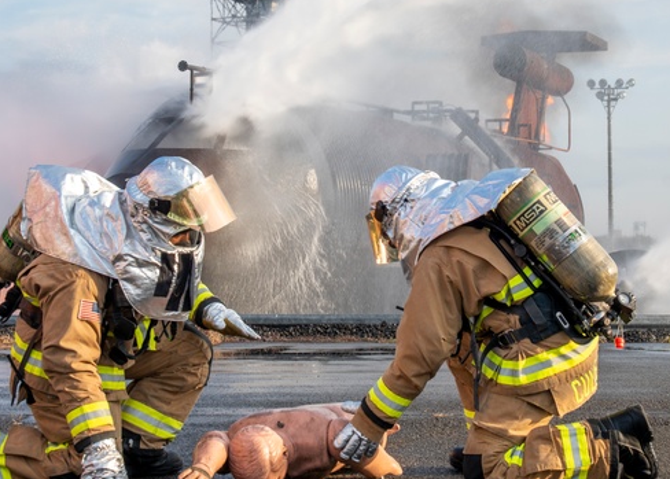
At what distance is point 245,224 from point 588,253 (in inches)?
460

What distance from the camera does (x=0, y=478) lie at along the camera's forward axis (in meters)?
5.68

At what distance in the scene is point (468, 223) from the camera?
551 cm

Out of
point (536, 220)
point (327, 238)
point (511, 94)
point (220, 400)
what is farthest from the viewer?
point (511, 94)

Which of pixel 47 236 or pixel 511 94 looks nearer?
pixel 47 236

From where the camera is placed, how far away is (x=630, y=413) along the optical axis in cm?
561

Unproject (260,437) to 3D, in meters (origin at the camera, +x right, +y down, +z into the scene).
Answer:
(-0.32, 0.84, 5.55)

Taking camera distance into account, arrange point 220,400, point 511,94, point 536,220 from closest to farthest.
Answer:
point 536,220 → point 220,400 → point 511,94

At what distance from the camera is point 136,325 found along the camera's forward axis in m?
5.98

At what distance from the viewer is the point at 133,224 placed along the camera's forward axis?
5737 mm

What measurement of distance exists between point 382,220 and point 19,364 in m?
1.75

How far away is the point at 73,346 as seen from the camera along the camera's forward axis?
5414mm

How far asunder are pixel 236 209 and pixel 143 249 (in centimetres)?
1117

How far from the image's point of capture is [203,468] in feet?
17.5

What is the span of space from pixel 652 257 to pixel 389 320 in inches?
487

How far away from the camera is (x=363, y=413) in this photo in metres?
5.47

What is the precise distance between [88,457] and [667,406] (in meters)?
5.00

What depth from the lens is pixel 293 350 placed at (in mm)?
15250

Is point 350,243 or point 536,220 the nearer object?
point 536,220

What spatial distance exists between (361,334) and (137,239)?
11267mm

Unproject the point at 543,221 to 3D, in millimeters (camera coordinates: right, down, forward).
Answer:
(882, -77, 5453)

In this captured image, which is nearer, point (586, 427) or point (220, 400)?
point (586, 427)

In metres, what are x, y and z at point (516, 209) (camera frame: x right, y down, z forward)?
(0.77, -0.13, 5.45)
